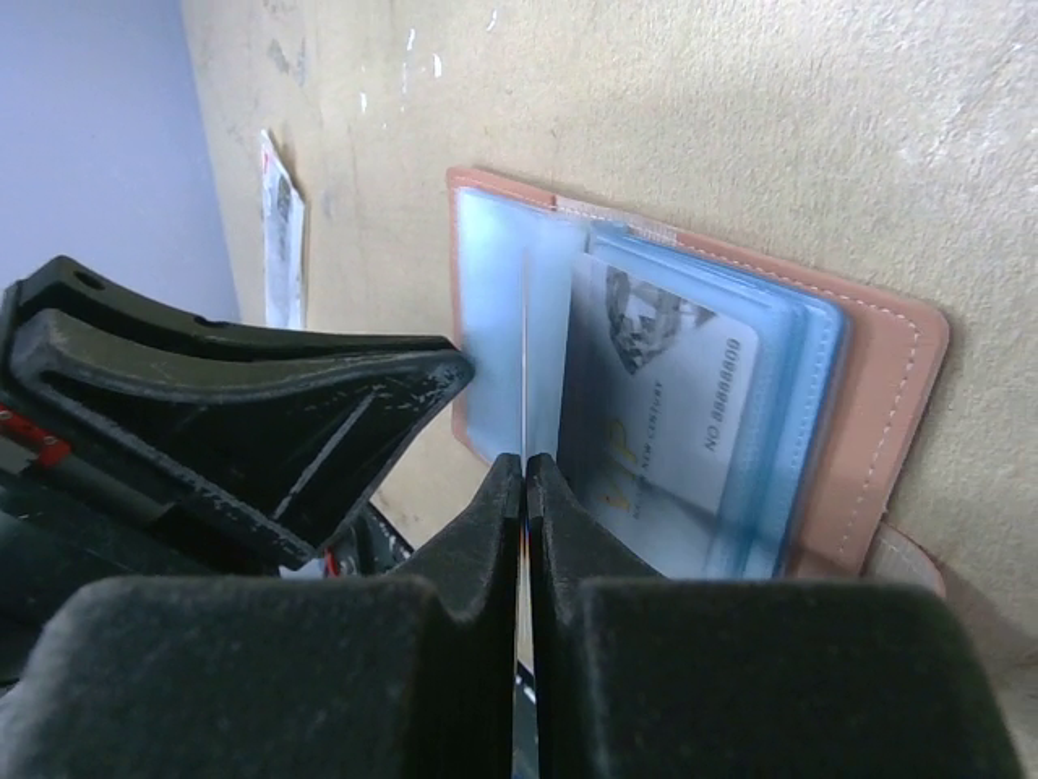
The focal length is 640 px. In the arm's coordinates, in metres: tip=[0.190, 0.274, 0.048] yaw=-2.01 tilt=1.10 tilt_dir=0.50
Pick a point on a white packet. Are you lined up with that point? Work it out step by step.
White packet: pixel (279, 228)
Going straight down, the gripper lands at: (611, 441)
Offset right in the picture ≈ -0.327 m
Offset up in the picture ≈ 0.033 m
Picture right, in the arm's axes = (cos(yaw), sin(yaw)) = (cos(-2.01), sin(-2.01)) = (-0.425, -0.905)
Picture up, in the arm's axes = (-sin(yaw), cos(yaw)) = (0.905, -0.425)
Move = offset right · picture right + offset up · picture up = -0.327 · (-0.425, -0.905) + 0.033 · (0.905, -0.425) = (0.169, 0.282) m
Target = tip + move = (0.190, 0.274) + (0.169, 0.282) = (0.359, 0.556) m
Length of the move = √(0.169² + 0.282²) = 0.329 m
Lined up (within 0.02 m)? 0.329 ≥ 0.02, so no
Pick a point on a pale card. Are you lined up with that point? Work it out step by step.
Pale card: pixel (665, 406)
Going straight down, the gripper lands at: (611, 441)
Offset right in the picture ≈ 0.018 m
Offset up in the picture ≈ 0.015 m
Picture right, in the arm's axes = (cos(yaw), sin(yaw)) = (cos(-2.01), sin(-2.01)) = (-0.425, -0.905)
Picture up, in the arm's axes = (-sin(yaw), cos(yaw)) = (0.905, -0.425)
Move = offset right · picture right + offset up · picture up = 0.018 · (-0.425, -0.905) + 0.015 · (0.905, -0.425) = (0.006, -0.023) m
Target = tip + move = (0.190, 0.274) + (0.006, -0.023) = (0.196, 0.251) m
Length of the move = √(0.006² + (-0.023)²) = 0.024 m
Lined up (within 0.02 m)? 0.024 ≥ 0.02, so no
